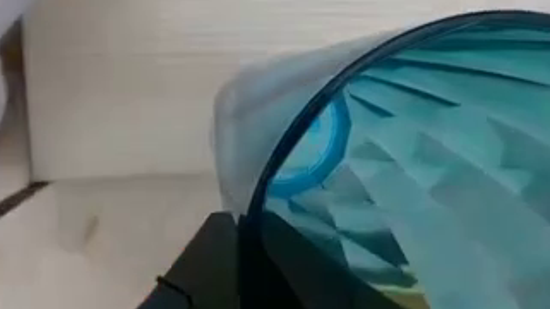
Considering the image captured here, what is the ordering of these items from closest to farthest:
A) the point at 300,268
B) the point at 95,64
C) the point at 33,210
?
1. the point at 300,268
2. the point at 95,64
3. the point at 33,210

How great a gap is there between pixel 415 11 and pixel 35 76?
22.0 cm

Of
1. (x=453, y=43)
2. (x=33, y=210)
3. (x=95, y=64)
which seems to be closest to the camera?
(x=453, y=43)

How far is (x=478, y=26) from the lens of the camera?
13.4 cm

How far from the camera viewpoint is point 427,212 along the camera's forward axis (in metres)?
0.162

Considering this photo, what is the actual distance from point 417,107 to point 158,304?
0.111m

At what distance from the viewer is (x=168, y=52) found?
305 mm

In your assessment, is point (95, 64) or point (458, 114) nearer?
point (458, 114)

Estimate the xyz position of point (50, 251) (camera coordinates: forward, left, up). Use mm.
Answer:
(345, 147, -63)

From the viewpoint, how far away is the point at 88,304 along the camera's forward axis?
0.354 m

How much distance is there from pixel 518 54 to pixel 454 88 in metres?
0.017

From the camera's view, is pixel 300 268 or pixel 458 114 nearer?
pixel 300 268

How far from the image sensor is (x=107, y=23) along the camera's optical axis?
297mm

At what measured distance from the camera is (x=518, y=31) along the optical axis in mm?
135

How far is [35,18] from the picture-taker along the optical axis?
289mm

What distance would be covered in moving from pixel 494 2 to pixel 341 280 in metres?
0.308

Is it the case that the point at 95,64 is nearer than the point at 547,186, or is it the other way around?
the point at 547,186

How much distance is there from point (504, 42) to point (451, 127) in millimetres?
27

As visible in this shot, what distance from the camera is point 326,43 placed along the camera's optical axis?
32.3 centimetres

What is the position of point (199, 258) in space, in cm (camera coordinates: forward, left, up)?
(8.2, 1.1, -1.5)

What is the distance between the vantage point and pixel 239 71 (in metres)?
0.314

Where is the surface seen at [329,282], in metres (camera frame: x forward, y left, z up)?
(0.077, -0.007, -0.017)

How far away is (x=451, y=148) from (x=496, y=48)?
2.9 cm
